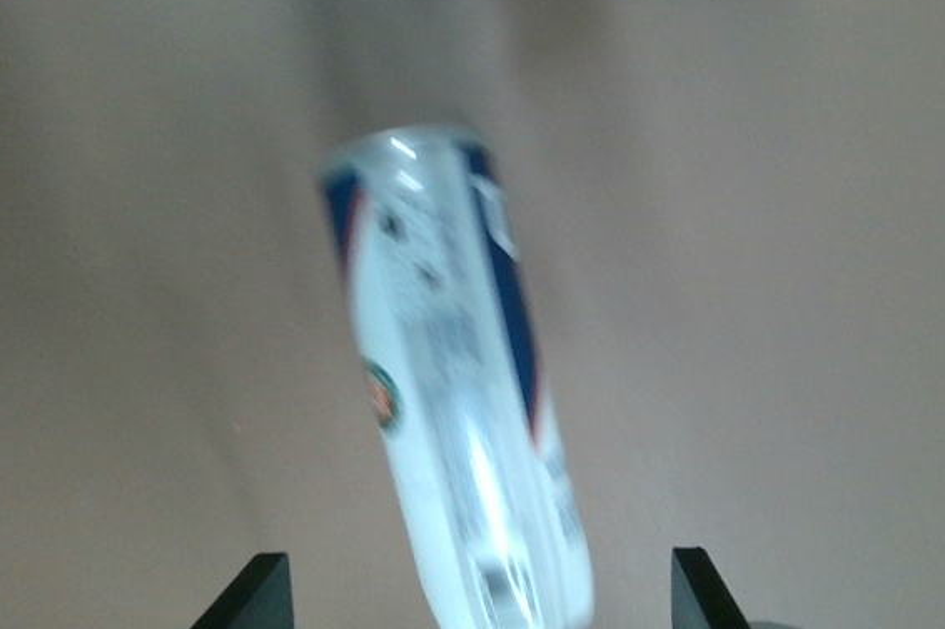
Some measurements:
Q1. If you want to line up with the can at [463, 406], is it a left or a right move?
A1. Left, that's it.

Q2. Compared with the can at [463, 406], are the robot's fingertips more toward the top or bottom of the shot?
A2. The robot's fingertips are closer to the bottom edge than the can at [463, 406].

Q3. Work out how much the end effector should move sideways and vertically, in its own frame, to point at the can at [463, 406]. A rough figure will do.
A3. Go 1 cm to the left and 2 cm up.

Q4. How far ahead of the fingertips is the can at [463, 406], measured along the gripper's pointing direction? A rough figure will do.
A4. It's 7 cm.

